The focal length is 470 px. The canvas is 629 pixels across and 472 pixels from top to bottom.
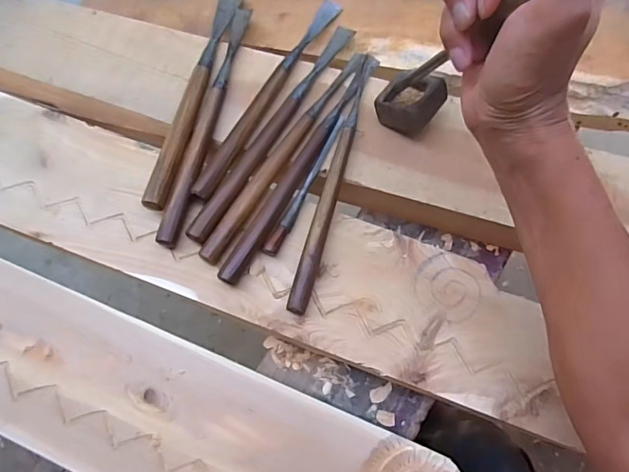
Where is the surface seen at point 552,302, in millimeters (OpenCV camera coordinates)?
(149, 42, 294)

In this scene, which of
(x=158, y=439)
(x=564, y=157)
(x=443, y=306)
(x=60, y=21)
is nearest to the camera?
(x=564, y=157)

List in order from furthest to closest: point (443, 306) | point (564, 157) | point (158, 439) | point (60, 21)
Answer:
point (60, 21), point (443, 306), point (158, 439), point (564, 157)

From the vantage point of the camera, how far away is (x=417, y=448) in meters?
0.36

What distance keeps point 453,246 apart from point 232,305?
22.3cm

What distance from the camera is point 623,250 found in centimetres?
26.9

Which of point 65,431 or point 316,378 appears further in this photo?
point 316,378

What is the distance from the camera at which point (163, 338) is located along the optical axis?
376 mm

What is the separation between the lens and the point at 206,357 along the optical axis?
1.228 ft

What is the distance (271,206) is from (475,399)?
0.23 meters

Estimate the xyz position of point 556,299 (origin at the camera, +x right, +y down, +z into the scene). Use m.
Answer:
(0.150, 0.039, 0.290)

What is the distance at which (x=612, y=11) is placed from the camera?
1.555ft

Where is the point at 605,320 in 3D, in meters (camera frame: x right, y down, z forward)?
(0.170, 0.050, 0.273)

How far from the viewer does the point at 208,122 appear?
42.5cm

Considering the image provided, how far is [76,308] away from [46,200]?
104 millimetres

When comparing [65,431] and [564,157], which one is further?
[65,431]

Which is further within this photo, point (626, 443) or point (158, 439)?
point (158, 439)

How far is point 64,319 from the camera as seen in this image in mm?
379

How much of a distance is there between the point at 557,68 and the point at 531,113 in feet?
0.09

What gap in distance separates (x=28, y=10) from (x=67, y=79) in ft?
0.30

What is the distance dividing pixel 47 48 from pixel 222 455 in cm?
41.8

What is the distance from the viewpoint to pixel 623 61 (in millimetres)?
467

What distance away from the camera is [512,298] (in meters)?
0.40
